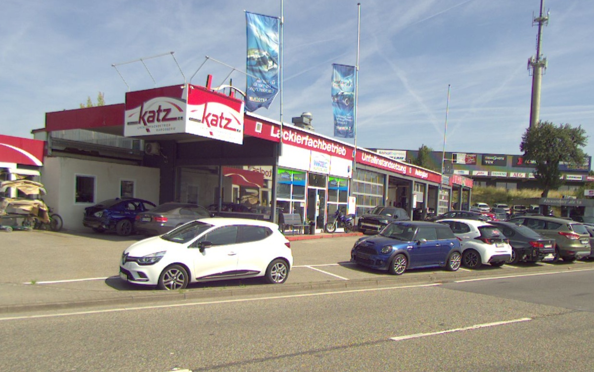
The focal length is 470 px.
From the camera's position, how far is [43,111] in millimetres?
18934

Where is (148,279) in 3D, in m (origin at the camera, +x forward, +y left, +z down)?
(9.24, 3.00, 1.82)

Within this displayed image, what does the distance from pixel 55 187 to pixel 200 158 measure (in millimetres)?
6326

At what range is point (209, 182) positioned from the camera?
86.6ft

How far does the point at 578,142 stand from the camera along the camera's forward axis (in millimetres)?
82237

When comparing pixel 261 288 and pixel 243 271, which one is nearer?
pixel 261 288

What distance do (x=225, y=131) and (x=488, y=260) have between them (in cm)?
1028

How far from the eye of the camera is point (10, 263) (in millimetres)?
10844

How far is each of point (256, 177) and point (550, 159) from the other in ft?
224

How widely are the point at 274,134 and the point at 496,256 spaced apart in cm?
939

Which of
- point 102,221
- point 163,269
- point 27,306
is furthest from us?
point 102,221

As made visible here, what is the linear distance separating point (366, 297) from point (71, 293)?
5578mm

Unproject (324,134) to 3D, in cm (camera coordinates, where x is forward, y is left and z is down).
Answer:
(2349, -133, -241)

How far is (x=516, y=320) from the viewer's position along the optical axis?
299 inches

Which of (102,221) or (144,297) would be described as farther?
(102,221)

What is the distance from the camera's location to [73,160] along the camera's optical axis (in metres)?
19.1

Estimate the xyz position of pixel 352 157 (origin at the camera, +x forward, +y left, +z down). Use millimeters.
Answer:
(26302, -2957, -1441)

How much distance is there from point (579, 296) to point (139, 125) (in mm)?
13464

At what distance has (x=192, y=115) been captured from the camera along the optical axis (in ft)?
50.7

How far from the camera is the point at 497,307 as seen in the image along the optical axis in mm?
8798

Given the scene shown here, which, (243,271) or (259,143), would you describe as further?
(259,143)

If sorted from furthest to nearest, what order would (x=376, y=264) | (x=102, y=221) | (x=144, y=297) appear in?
(x=102, y=221) → (x=376, y=264) → (x=144, y=297)

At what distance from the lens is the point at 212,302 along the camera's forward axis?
8.46 m
